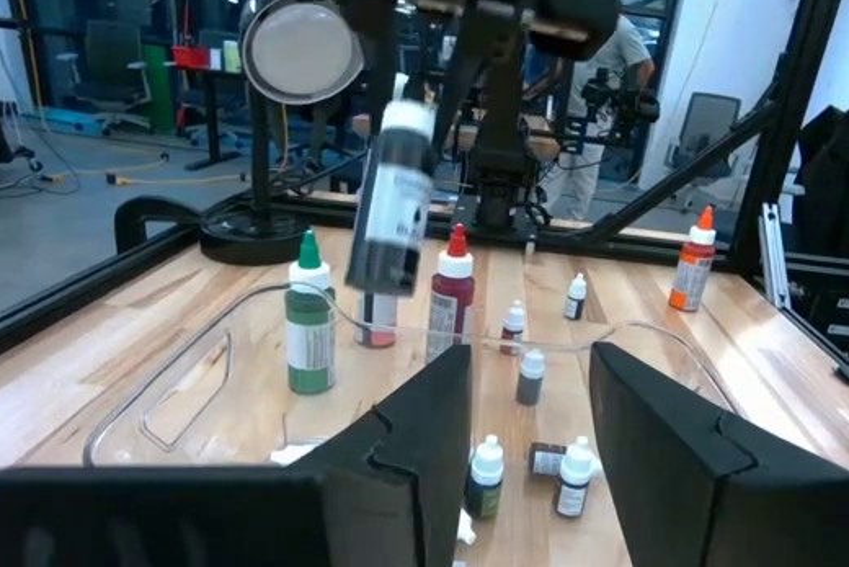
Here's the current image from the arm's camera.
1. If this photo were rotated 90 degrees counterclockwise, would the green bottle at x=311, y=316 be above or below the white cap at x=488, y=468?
below
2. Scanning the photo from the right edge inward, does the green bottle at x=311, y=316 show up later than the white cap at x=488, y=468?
yes
